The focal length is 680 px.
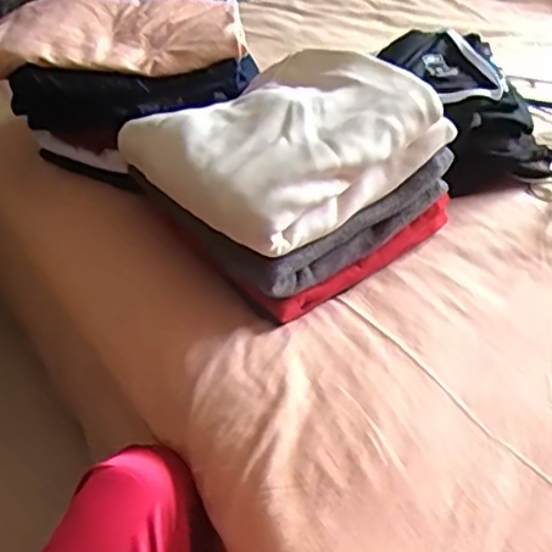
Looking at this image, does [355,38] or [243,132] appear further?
[355,38]

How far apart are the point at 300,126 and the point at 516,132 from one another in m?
0.322

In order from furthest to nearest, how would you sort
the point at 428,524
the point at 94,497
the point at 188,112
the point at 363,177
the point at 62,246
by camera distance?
the point at 62,246 → the point at 188,112 → the point at 363,177 → the point at 94,497 → the point at 428,524

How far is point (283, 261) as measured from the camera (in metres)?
0.658

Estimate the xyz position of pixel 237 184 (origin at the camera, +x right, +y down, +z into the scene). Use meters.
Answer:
(-0.036, -0.085, 0.649)

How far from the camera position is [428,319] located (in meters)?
0.691

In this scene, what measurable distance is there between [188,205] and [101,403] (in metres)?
0.803

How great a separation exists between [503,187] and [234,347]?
1.339 feet

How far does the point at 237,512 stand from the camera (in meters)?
0.571

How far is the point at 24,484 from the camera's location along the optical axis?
4.951ft

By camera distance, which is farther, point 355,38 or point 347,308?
point 355,38

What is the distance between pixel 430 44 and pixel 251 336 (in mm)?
502

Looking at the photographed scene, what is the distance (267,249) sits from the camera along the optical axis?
632mm

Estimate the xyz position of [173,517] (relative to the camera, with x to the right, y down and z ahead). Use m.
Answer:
(-0.090, 0.212, 0.580)

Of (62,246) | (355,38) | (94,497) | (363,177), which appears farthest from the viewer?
(355,38)

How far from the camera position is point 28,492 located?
1506mm

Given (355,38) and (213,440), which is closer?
(213,440)

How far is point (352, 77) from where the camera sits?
0.768 meters

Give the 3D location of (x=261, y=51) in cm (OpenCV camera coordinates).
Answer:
(-2.5, -38.7, 122.2)

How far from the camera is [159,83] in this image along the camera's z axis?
855 mm

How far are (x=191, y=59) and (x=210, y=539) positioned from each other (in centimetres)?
55.8

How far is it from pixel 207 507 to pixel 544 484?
293mm

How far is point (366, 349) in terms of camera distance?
66.8 centimetres
